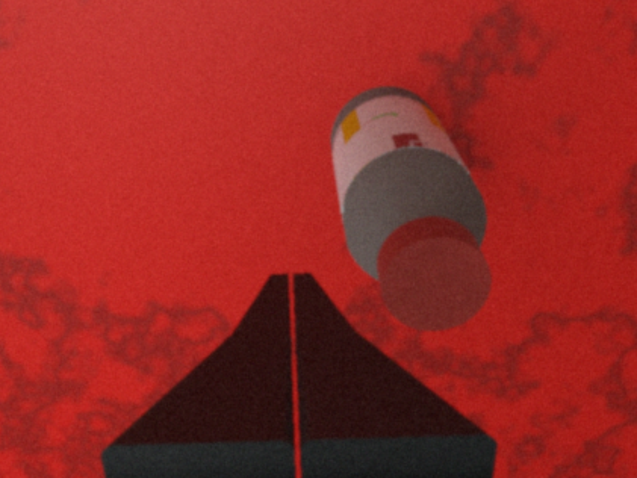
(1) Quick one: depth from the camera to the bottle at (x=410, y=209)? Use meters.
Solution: 0.219 m
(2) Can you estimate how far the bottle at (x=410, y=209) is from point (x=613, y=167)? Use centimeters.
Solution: 14.8 cm
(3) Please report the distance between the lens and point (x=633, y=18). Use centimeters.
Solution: 29.9 cm
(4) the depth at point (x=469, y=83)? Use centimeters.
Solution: 30.8 cm
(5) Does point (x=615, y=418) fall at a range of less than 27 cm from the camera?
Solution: no
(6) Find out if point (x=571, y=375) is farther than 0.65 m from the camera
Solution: no
